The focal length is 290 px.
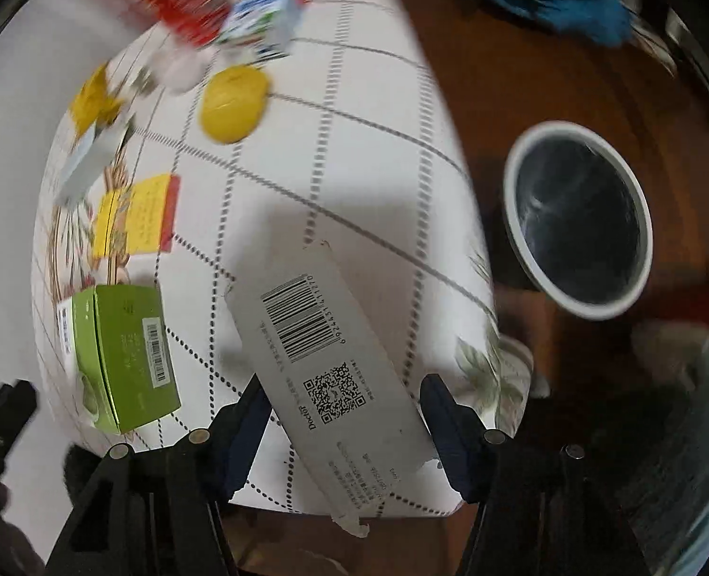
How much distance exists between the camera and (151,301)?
150mm

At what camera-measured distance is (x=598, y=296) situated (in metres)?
0.282

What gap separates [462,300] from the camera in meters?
0.111

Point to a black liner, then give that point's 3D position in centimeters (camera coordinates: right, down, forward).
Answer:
(581, 223), at (36.5, -11.0, 35.9)

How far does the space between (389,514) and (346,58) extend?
0.241 metres

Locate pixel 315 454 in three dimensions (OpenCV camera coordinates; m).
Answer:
(-0.013, 0.056, 0.086)

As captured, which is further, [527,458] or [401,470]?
[401,470]

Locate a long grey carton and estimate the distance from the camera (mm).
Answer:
(320,341), 99 mm

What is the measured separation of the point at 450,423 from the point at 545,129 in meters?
0.340

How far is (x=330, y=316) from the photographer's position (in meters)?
0.101

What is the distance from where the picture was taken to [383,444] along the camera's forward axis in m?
0.089

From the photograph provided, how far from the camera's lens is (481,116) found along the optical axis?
50.2 centimetres

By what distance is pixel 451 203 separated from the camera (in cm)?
11.3

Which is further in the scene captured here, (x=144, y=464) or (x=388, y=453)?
(x=388, y=453)

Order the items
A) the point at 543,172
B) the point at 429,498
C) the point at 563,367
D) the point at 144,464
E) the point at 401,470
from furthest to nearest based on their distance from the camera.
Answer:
1. the point at 563,367
2. the point at 543,172
3. the point at 429,498
4. the point at 401,470
5. the point at 144,464

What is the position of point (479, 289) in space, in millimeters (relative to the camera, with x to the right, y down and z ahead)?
(51, 0, 112)

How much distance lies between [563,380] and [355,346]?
0.583 metres

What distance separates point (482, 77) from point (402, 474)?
74.6 cm

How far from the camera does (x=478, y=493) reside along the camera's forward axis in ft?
0.193
